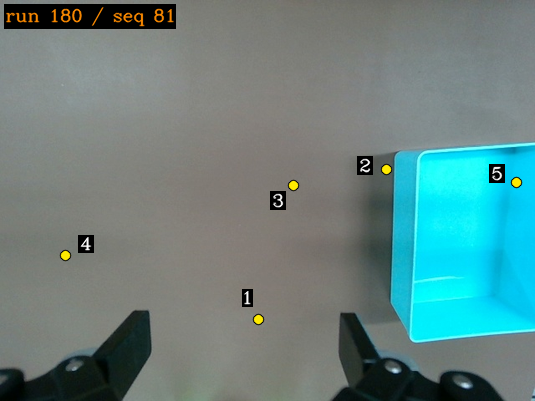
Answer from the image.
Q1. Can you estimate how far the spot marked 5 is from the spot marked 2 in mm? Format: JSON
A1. {"value_mm": 240}

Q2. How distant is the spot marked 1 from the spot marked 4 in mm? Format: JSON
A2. {"value_mm": 375}

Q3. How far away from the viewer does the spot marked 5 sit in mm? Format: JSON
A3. {"value_mm": 579}

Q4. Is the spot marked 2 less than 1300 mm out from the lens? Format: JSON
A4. {"value": true}

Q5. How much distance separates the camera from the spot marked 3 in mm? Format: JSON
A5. {"value_mm": 568}

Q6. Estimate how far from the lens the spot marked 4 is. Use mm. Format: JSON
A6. {"value_mm": 578}

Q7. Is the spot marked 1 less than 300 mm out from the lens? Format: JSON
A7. {"value": false}

